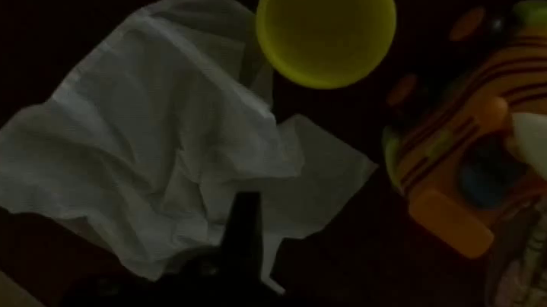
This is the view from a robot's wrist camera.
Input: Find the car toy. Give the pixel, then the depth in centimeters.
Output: [535, 80], 22.5 cm
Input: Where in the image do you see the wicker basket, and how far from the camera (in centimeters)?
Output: not in frame
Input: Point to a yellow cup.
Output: [325, 20]
